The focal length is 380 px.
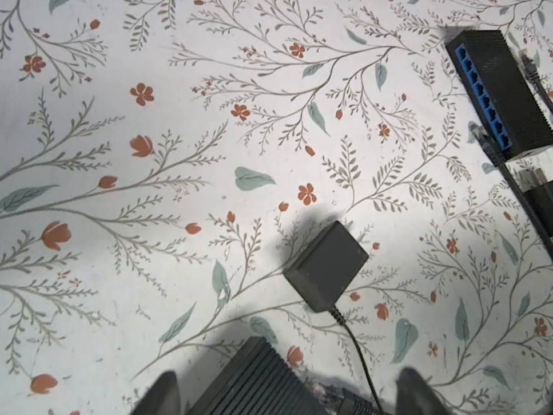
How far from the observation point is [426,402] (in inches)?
3.24

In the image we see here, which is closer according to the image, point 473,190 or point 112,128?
point 112,128

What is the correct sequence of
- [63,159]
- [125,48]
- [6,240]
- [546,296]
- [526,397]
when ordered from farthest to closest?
[546,296] > [526,397] > [125,48] > [63,159] > [6,240]

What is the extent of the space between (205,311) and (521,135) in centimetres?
34.7

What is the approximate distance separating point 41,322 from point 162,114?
14.4 centimetres

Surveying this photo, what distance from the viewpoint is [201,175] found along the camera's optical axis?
0.280 m

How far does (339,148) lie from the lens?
1.083 ft

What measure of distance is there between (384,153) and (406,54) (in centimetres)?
12.5

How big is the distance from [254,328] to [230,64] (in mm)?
195

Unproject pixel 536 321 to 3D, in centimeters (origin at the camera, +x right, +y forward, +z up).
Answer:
(23.4, 35.0, -9.4)

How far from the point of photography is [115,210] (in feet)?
0.829

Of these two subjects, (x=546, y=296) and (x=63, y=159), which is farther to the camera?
(x=546, y=296)

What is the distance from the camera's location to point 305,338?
273mm

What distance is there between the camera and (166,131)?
0.918 feet

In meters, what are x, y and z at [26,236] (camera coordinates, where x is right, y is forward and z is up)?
(-0.145, 0.231, -0.014)

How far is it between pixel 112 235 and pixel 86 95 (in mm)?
95

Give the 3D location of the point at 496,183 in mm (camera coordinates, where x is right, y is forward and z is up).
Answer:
(225, 386, 24)

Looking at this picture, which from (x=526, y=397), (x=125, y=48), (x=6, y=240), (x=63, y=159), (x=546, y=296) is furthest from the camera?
(x=546, y=296)

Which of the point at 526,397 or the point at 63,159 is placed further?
the point at 526,397

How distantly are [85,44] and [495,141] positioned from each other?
39.2cm

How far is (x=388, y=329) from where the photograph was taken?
297 mm

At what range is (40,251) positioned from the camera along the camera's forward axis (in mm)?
232

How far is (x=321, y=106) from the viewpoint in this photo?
0.337 metres
